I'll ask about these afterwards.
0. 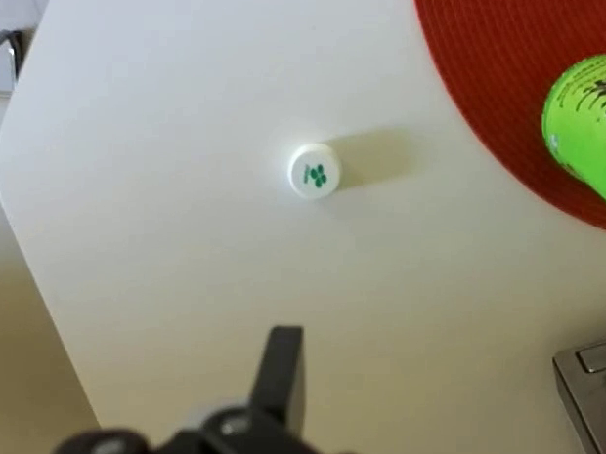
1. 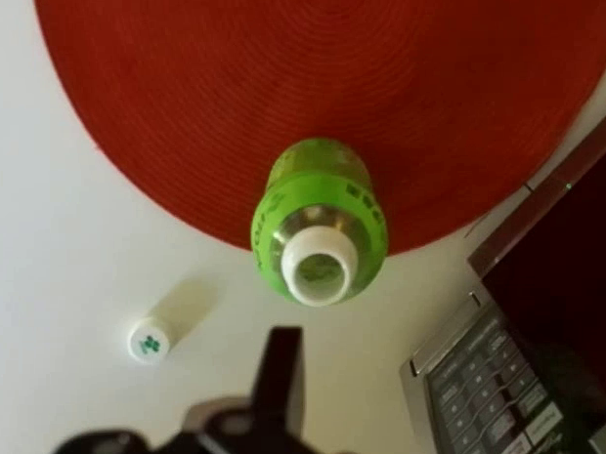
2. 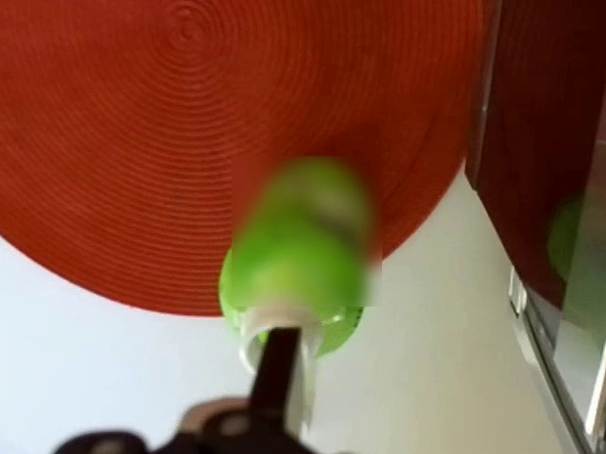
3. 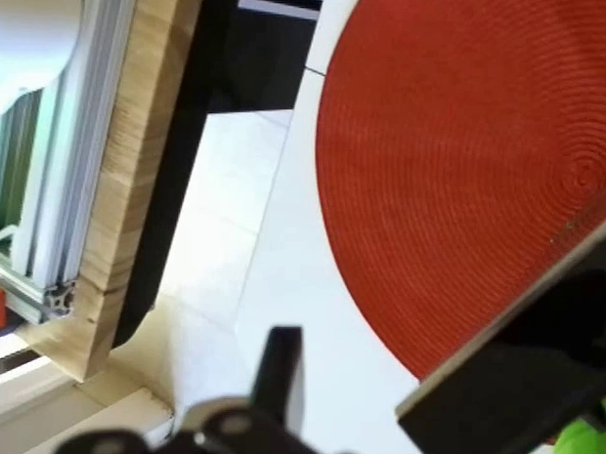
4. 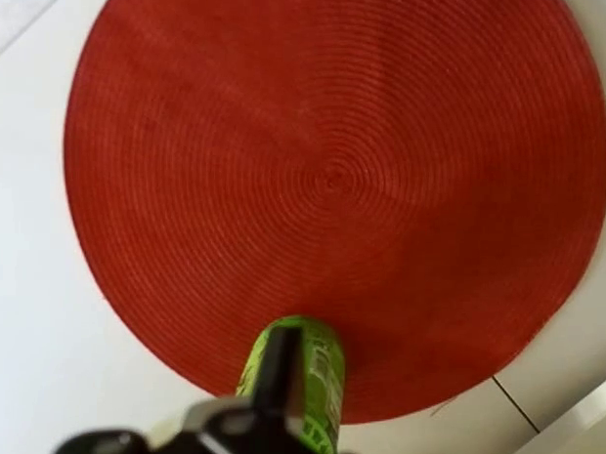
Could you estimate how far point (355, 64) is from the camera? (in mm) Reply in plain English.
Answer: Approximately 481mm.
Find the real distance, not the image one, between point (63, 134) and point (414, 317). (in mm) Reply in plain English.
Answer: My estimate is 273mm.
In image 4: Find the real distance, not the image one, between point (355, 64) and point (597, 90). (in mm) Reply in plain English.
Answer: Just about 161mm.
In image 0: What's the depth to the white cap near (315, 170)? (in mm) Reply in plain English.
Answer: Around 407mm.
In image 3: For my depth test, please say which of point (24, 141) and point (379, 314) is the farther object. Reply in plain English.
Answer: Point (24, 141), by depth.
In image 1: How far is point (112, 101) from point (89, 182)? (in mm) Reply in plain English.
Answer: About 58mm apart.
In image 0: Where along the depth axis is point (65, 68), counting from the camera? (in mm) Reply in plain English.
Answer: Maybe 422mm.
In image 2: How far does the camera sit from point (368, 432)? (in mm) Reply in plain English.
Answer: 510mm from the camera.
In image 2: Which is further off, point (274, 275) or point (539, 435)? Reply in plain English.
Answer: Looks like point (539, 435).
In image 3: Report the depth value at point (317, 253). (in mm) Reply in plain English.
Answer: It's roughly 537mm from the lens.
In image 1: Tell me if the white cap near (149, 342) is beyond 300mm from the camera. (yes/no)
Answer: Yes
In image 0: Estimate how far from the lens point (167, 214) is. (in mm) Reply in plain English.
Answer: Estimated at 437mm.
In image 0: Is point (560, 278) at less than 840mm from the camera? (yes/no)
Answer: Yes
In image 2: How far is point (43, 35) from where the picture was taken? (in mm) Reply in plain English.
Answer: Somewhere near 448mm.
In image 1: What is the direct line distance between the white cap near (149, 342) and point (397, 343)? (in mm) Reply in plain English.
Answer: Approximately 176mm.
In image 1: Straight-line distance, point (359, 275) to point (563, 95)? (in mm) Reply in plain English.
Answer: About 240mm.
